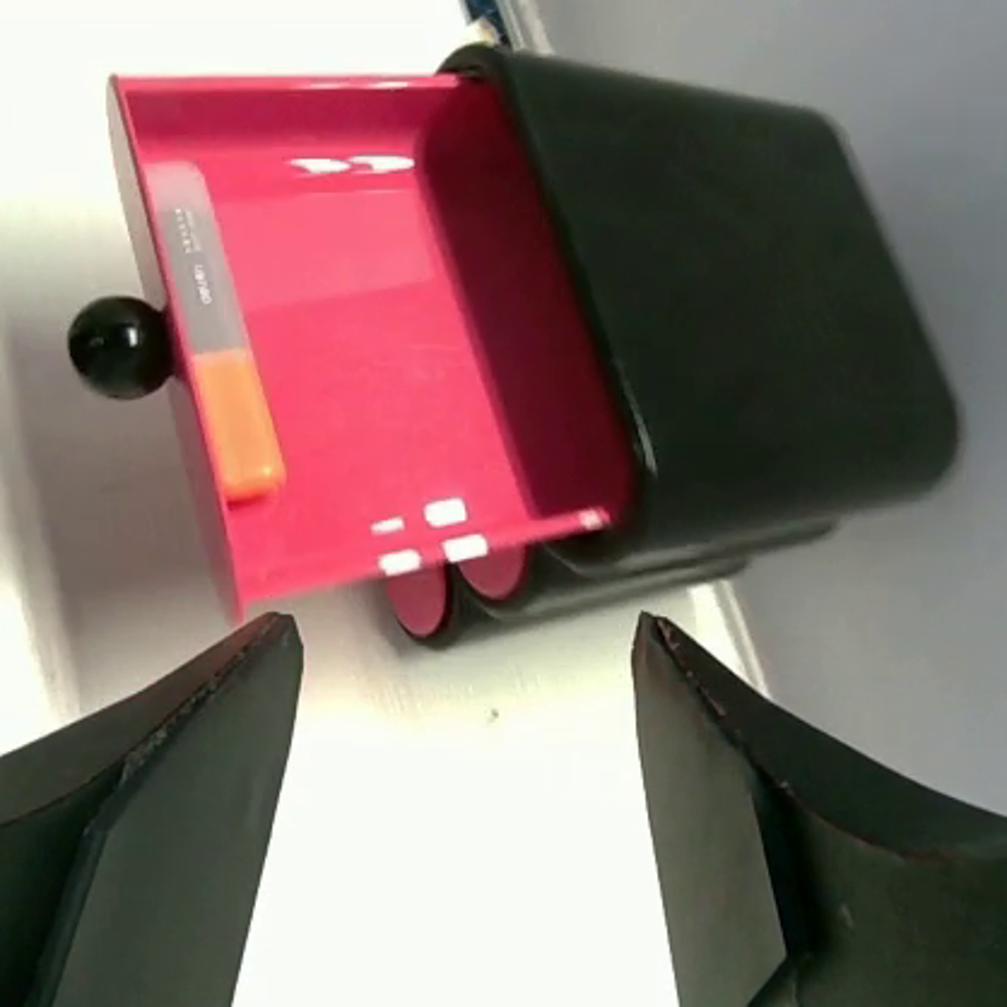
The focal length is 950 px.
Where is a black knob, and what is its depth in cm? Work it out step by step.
Location: (121, 340)
Edge pixels: (68, 348), (169, 348)
Size in the image = 169 − 68 = 101 px
Physical size ≈ 2.8 cm
Distance from the camera = focal length × physical size ÷ size in the image = 950 × 2.8 ÷ 101 = 26.3 cm
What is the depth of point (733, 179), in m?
0.370
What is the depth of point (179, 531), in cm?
39.5
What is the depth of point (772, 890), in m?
0.075
